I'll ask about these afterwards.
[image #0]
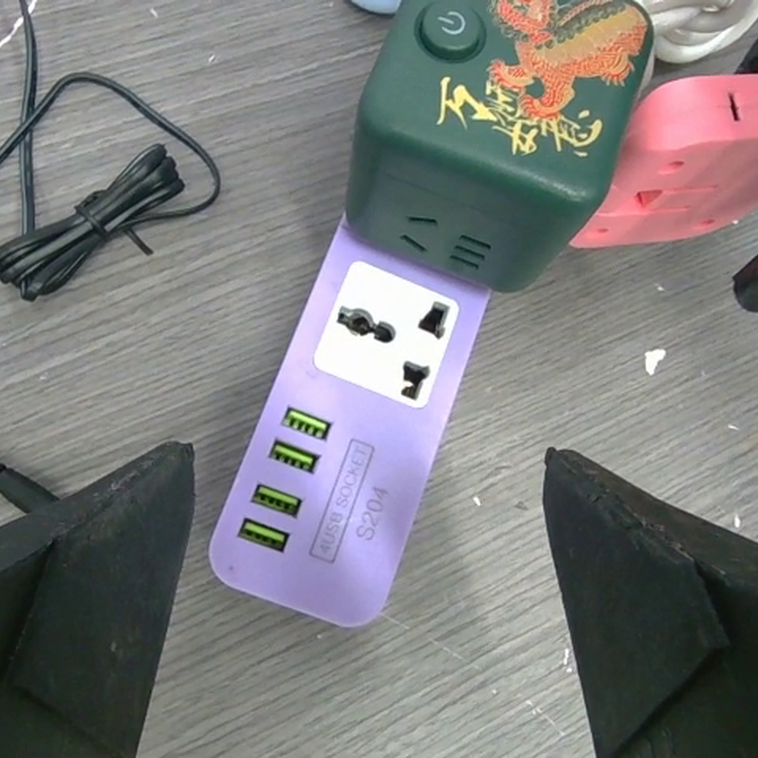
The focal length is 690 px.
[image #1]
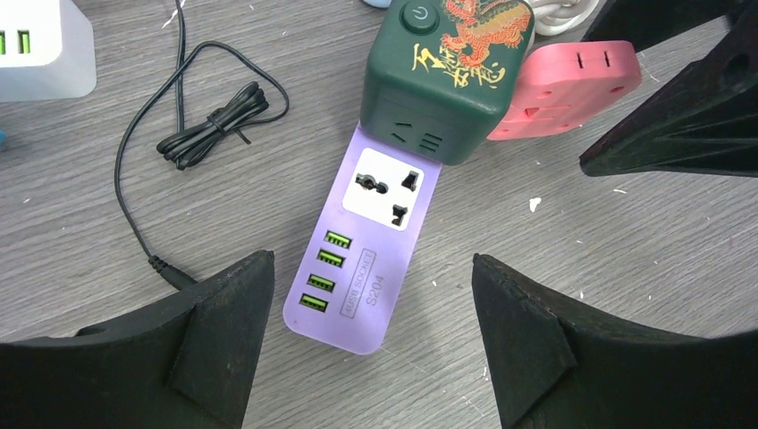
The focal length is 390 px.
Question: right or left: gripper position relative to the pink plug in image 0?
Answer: Left

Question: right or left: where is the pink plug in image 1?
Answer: Right

